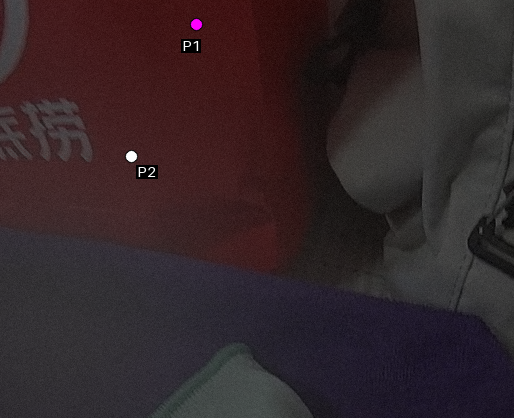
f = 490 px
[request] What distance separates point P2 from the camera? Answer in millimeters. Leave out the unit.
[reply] 178
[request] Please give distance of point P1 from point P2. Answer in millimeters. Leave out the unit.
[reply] 59
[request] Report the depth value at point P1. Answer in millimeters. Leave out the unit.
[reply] 141
